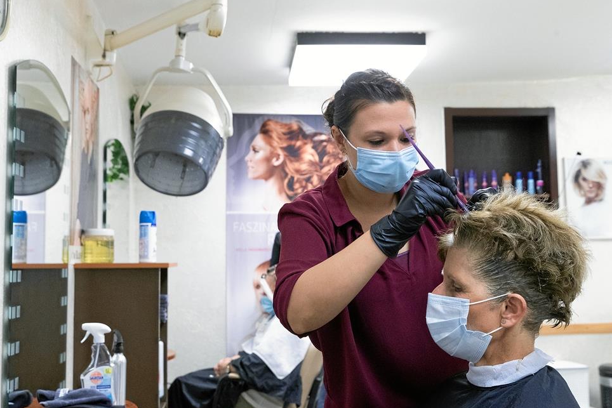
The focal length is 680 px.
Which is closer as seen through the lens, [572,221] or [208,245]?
[572,221]

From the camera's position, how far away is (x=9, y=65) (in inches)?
78.8

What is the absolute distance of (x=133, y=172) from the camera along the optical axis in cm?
495

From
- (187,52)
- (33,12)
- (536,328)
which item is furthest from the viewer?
(187,52)

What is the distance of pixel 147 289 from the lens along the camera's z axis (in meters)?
2.91

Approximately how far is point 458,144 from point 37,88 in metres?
3.87

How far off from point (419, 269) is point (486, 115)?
3985 mm

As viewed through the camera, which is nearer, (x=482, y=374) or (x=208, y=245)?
(x=482, y=374)

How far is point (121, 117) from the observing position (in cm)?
437

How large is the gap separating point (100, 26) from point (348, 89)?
2491 millimetres

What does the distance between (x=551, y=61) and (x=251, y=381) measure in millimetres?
2983

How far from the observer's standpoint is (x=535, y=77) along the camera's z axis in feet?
16.8

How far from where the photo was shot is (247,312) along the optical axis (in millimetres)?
5006

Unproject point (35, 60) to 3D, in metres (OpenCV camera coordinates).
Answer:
(-0.87, -0.46, 2.21)

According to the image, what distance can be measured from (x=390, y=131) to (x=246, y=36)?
8.86ft

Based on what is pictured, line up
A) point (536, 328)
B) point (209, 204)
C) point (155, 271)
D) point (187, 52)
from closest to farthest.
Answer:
point (536, 328) < point (155, 271) < point (187, 52) < point (209, 204)

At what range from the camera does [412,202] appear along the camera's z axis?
1280mm

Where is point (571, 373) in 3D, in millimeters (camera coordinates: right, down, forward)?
(1771, 1130, 4487)

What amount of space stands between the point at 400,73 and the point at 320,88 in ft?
2.90

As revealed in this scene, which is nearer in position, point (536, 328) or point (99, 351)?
point (536, 328)

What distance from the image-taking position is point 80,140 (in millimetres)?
3002

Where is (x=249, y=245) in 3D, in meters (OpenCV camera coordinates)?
(-0.42, 0.31, 5.07)

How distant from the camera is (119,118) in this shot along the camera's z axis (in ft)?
14.0
